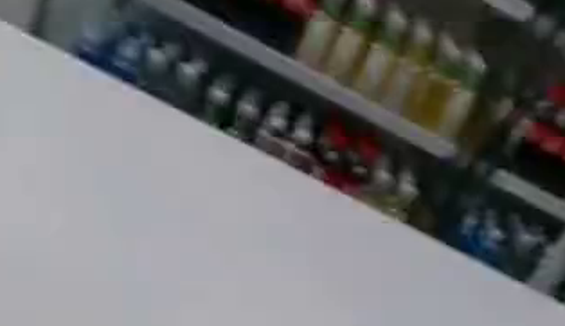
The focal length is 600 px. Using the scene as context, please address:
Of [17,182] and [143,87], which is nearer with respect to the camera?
[17,182]

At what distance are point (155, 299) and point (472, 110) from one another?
1.152 metres

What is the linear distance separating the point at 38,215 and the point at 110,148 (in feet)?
0.413

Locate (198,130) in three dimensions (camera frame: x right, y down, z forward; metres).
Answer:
(-0.082, -0.032, 0.643)

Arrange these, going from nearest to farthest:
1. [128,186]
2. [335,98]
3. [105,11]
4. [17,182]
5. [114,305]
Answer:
[114,305] → [17,182] → [128,186] → [335,98] → [105,11]

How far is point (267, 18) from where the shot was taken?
56.80 inches

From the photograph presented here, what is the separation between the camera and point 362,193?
4.833 ft

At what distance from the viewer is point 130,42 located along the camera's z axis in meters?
1.480

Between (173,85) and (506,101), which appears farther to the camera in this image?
(173,85)

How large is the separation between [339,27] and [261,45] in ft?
0.582

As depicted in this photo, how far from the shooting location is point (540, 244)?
1497mm

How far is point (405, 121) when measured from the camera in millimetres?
1384

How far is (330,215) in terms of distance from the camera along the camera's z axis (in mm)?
607

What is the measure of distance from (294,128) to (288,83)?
181 mm

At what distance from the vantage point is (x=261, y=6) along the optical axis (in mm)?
1428

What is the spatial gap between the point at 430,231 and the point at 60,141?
3.494 feet

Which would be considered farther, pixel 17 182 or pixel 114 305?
pixel 17 182

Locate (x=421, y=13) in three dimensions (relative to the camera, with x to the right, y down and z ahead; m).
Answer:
(0.388, -0.410, 1.631)

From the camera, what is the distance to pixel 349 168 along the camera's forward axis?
145.0cm

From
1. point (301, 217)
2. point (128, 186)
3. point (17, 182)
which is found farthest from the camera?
point (301, 217)

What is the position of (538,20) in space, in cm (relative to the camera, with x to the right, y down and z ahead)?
(56.5, -31.5, 126.2)

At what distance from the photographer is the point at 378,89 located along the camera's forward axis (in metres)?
1.392

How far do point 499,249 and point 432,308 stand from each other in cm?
105.2
